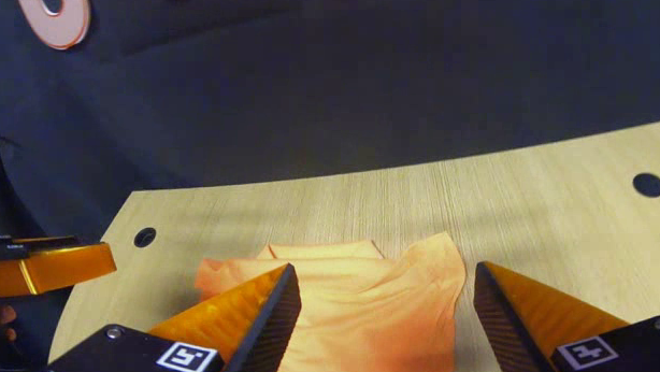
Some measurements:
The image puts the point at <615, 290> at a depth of 265 millimetres.
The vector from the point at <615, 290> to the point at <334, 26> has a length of 466 millimetres.
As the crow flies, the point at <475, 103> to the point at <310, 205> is 300 millimetres.
